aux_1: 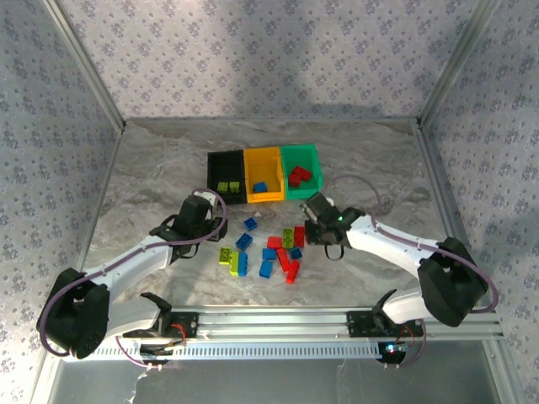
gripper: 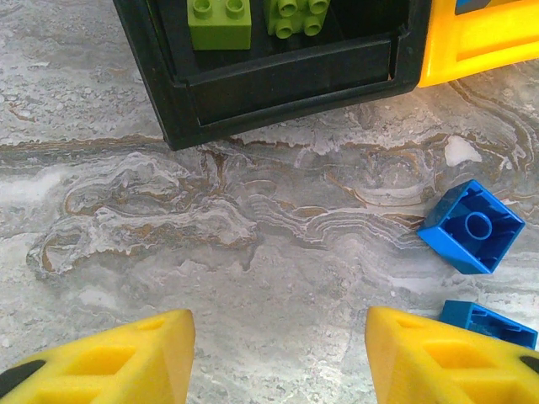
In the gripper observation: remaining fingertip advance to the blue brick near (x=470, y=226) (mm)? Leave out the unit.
70
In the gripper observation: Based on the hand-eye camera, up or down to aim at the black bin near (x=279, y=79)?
up
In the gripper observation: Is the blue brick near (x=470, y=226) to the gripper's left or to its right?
right
